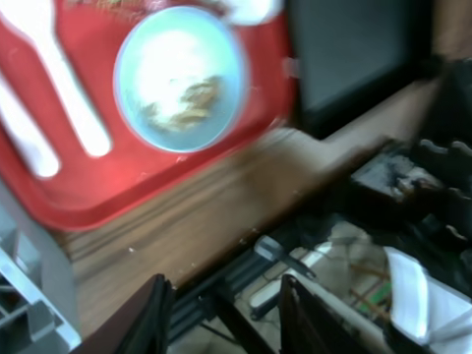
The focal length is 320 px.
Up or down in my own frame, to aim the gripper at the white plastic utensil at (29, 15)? up
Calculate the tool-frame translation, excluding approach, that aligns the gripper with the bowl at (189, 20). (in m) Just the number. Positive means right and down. [-0.031, -0.074]
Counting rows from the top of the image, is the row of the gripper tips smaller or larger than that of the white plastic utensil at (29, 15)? larger
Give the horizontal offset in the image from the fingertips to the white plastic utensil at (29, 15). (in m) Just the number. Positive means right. -0.146
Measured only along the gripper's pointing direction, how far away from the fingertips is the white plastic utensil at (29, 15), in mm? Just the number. 194
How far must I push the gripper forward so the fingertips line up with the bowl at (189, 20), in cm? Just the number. 23.2
